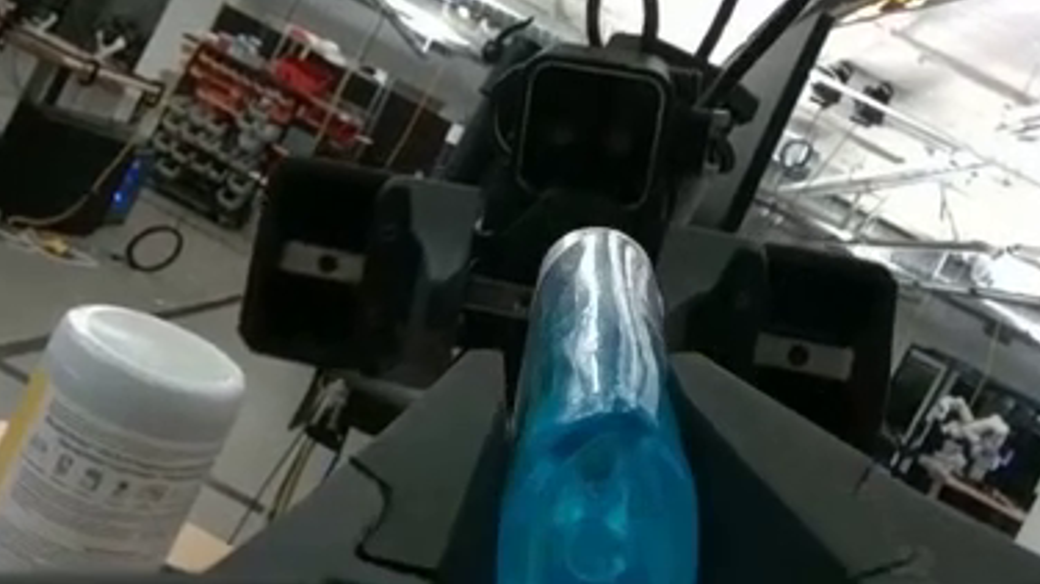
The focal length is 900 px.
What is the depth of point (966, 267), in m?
4.689
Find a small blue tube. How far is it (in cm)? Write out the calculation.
Position in the image: (598, 532)
Edges: (515, 460), (684, 460)
Apparent span = 684 - 515 = 169 px
True span: about 1.6 cm
Depth = focal length * true span / apparent span = 900 * 1.6 / 169 = 8.5 cm
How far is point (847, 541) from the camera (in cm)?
6.2
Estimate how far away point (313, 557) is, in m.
0.060
